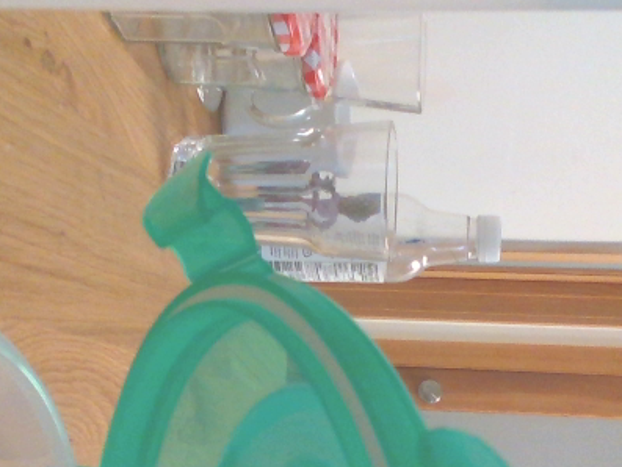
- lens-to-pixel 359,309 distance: 195 centimetres
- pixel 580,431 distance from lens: 205 centimetres
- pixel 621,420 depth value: 204 centimetres
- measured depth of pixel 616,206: 104 centimetres
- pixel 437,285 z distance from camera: 195 centimetres
